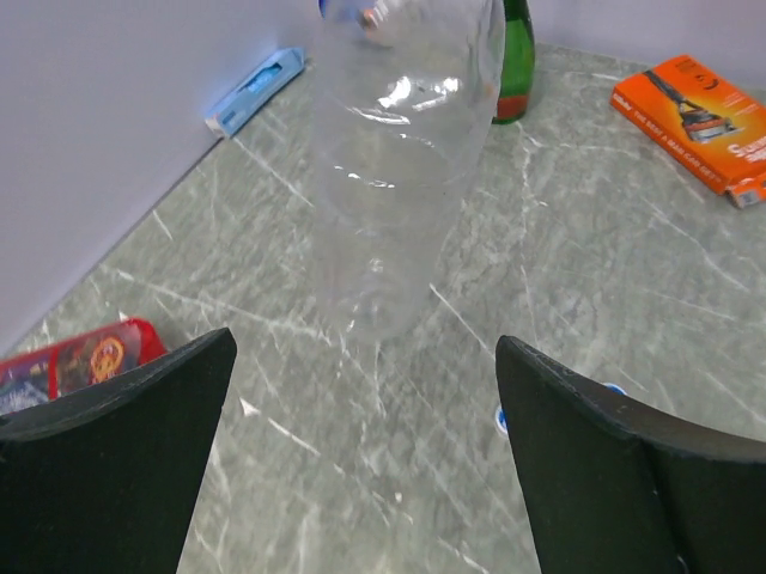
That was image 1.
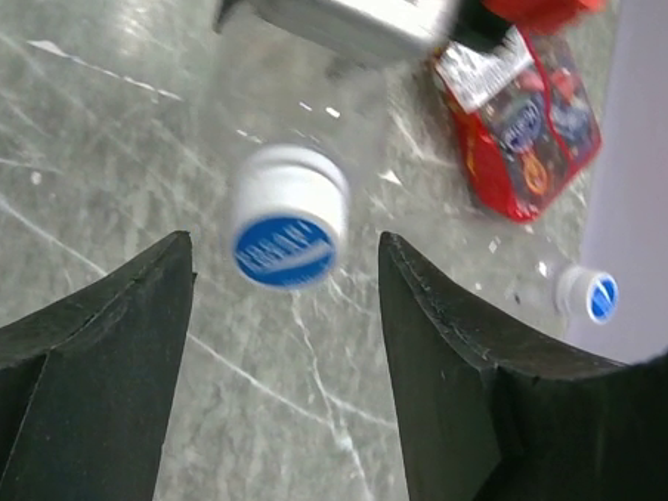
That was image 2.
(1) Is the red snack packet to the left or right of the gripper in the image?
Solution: Right
